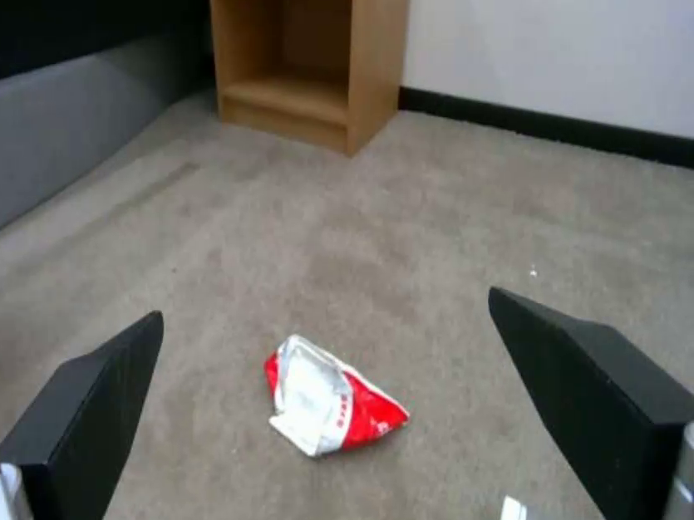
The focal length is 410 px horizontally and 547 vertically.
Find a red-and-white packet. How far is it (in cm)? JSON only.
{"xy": [332, 407], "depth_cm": 42.5}
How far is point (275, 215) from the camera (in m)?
0.771
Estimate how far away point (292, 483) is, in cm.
40.7
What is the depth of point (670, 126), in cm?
87.5
